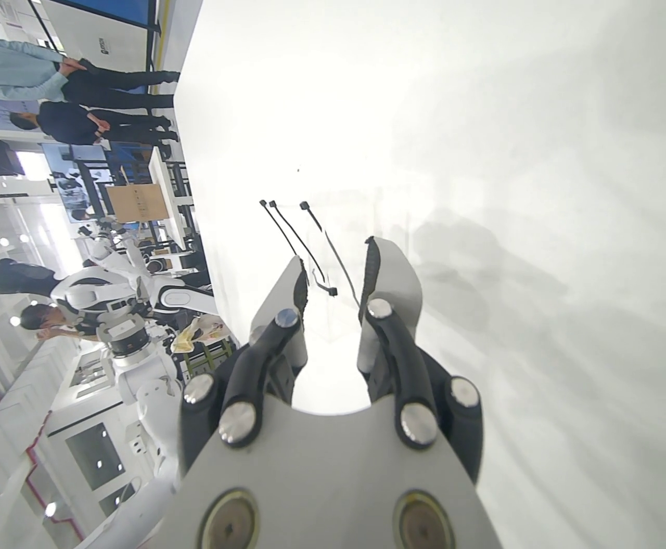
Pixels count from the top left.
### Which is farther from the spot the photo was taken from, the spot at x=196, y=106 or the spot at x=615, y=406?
the spot at x=196, y=106

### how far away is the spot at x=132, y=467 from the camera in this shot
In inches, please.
149.0 inches

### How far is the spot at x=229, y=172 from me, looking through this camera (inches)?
13.6 inches

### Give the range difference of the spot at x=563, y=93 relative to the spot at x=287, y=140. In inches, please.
-5.3 inches

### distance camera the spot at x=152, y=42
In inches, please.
100.8 inches

